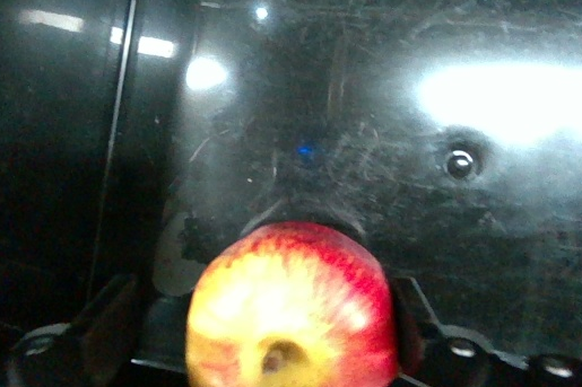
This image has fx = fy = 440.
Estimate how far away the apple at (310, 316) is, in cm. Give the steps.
Physical size: about 5.9 cm
Edge pixels: (188, 316), (392, 316)
Size in pixels = 392 - 188 = 204 px
Depth = focal length * physical size / size in pixels = 440 * 5.9 / 204 = 12.7 cm
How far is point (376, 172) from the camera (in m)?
0.18
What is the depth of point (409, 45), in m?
0.18
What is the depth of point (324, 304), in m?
0.12
